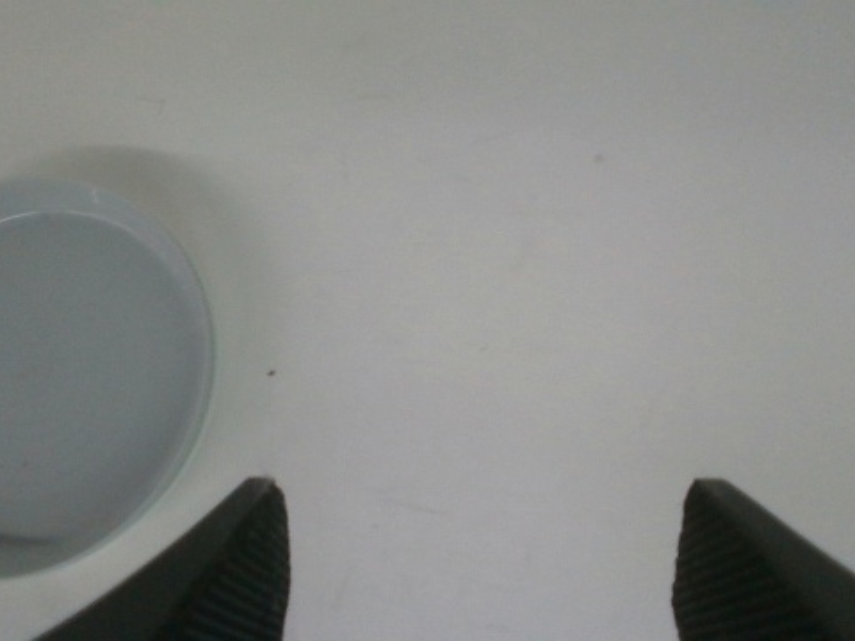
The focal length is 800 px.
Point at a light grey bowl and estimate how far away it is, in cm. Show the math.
Pixel: (41, 339)
Edges: (41, 180), (41, 567)
Span in the image = 567 - 180 = 387 px
True span ≈ 19.0 cm
Distance = focal length * true span / span in the image = 800 * 19.0 / 387 = 39.3 cm
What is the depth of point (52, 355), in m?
0.397
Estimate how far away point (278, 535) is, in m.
0.112
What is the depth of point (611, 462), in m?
0.350
